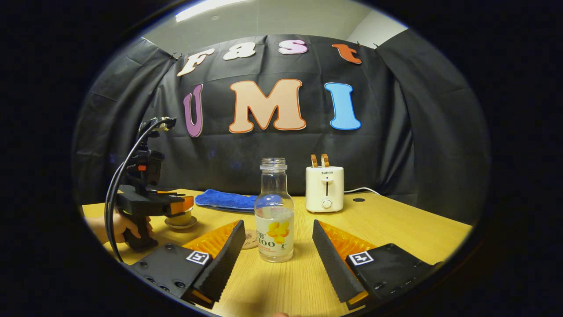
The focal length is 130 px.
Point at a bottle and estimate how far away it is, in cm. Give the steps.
Position in the image: (274, 207)
Endpoints: (254, 210), (294, 209)
Size in the image = sqrt((294 - 254)**2 + (210 - 209)**2) = 40 px
True size ~ 5.5 cm
Distance = focal length * true size / size in the image = 130 * 5.5 / 40 = 17.9 cm
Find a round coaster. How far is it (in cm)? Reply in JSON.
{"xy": [251, 241], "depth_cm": 23.8}
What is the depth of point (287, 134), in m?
0.586
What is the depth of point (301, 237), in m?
0.265
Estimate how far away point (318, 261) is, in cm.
17.0
